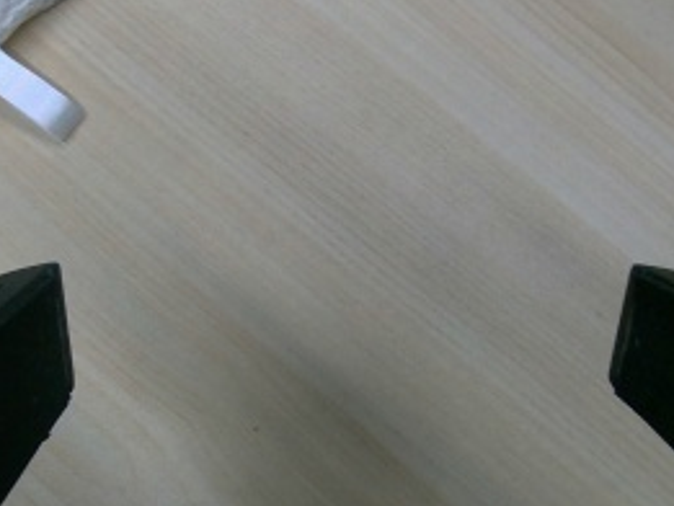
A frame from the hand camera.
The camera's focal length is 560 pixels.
What's the range from the camera to the point at (533, 9)? Answer in a sentence.
I'd say 16.5 centimeters.
Compute the depth of the point at (463, 120) in camera coordinates. Tell me briefly.
Close to 15.7 centimeters.
the point at (326, 354) further than 10 centimeters from cam
(yes/no)
yes
Depth to the point at (528, 68), please. Tell me briefly.
Maybe 16.2 centimeters.
Give me the direct distance from the point at (393, 215) to the point at (463, 120). Tell me briefly.
Somewhere around 3.4 centimeters.
